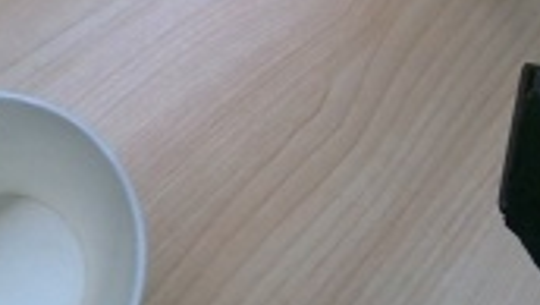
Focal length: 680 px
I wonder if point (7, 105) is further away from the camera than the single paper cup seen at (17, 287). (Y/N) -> N
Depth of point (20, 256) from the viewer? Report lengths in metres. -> 0.22 metres
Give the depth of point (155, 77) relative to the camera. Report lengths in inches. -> 10 inches
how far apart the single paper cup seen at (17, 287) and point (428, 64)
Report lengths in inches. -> 7 inches
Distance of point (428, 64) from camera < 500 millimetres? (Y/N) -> Y
